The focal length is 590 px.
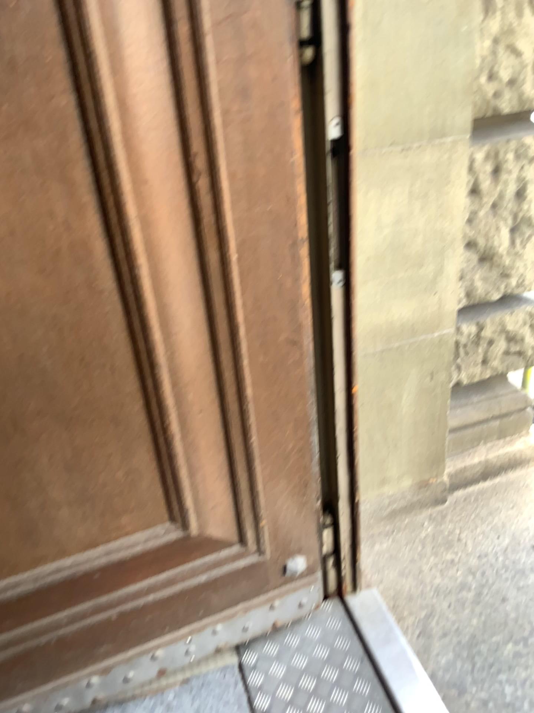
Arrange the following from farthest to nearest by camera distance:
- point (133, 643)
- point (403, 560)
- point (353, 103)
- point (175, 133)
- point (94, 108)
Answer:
point (403, 560) > point (133, 643) > point (353, 103) > point (175, 133) > point (94, 108)

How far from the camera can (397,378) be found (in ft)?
5.35

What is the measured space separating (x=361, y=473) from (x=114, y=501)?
80 cm

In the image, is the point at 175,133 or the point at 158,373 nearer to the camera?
the point at 175,133

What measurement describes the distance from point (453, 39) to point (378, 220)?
41 centimetres

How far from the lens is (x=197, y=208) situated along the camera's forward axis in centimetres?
102

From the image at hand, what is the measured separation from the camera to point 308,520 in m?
1.45

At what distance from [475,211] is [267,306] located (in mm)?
750

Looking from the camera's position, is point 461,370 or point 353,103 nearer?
point 353,103

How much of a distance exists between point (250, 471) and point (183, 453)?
0.58ft

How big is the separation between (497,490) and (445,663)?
2.28 feet

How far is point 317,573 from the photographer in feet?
5.11

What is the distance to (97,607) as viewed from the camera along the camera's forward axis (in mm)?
1295

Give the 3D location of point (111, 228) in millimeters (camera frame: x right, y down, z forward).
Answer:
(-257, -206, 964)

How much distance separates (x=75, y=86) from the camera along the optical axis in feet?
2.85

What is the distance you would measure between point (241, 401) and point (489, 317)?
0.94 m

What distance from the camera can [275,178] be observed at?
1.06 m

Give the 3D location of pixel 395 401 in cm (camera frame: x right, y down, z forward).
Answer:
(36, 13, 166)

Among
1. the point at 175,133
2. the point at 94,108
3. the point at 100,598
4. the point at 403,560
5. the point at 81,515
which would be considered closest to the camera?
the point at 94,108

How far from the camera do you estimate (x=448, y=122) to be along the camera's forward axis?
53.5 inches

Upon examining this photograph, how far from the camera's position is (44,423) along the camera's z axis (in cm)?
107

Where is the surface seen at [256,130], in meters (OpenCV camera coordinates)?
(-0.02, -0.38, 1.01)
